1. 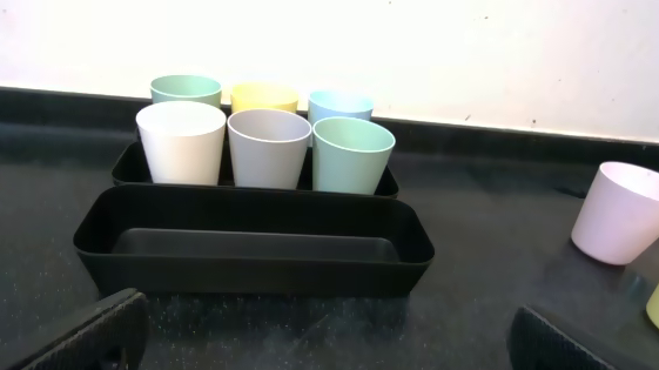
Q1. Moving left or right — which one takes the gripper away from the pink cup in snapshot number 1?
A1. left

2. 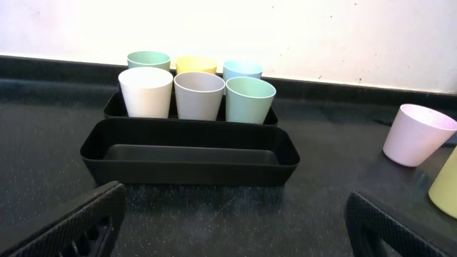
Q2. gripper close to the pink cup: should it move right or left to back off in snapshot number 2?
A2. left

